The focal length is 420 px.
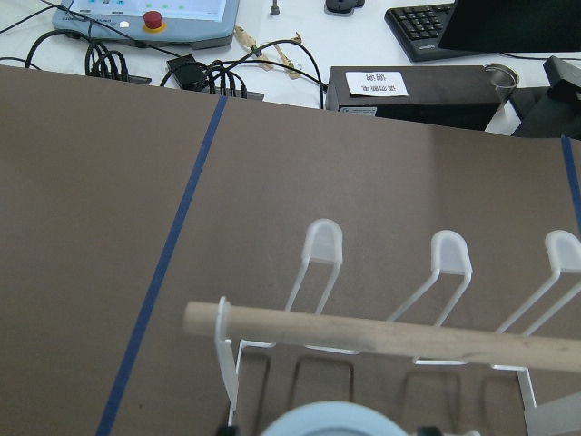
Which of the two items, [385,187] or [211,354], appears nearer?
[211,354]

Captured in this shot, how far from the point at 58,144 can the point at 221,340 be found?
0.370 meters

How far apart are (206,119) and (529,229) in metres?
0.360

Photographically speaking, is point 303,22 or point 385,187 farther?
point 303,22

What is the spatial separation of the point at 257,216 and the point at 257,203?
15 mm

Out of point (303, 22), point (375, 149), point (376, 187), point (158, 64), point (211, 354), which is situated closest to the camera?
point (211, 354)

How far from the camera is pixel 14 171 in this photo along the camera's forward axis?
423mm

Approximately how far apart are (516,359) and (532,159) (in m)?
0.362

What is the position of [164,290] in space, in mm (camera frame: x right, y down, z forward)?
(-110, 64, 363)

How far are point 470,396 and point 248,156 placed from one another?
30.3cm

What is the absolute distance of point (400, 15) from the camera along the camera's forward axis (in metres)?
0.762

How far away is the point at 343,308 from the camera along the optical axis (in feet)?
1.188

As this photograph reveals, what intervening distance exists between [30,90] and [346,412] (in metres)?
0.506

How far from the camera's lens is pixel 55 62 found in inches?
26.20

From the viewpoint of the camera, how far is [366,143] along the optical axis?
18.45 inches

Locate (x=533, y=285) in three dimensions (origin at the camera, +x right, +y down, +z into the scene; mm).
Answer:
(222, 63, 385)

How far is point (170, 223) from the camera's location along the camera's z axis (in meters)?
0.400

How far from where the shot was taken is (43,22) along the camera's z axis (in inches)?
28.50

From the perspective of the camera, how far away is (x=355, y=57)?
71.4 centimetres

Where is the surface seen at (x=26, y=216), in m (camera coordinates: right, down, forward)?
(-0.250, 0.000, 0.395)

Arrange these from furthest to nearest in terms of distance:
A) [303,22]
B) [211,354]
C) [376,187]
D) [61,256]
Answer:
[303,22], [376,187], [61,256], [211,354]

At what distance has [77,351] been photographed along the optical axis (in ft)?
1.089

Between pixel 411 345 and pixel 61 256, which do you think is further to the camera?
pixel 61 256
